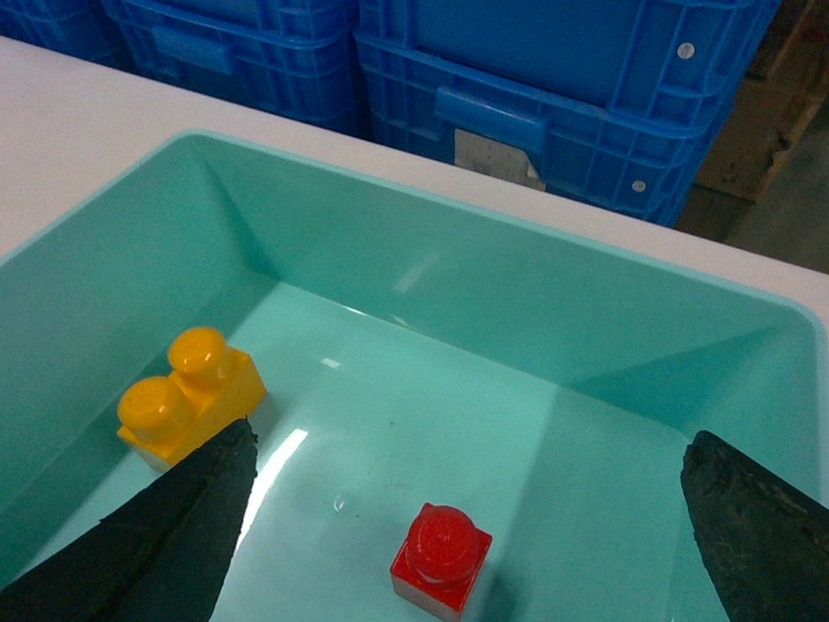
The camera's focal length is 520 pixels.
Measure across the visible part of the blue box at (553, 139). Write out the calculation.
Real span ≈ 29.9 cm
Endpoints: (370, 88), (684, 176)
Span in pixels = √((684 − 370)² + (176 − 88)²) = 326 px
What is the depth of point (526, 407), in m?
0.285
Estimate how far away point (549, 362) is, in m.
0.285
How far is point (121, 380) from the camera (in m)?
0.291
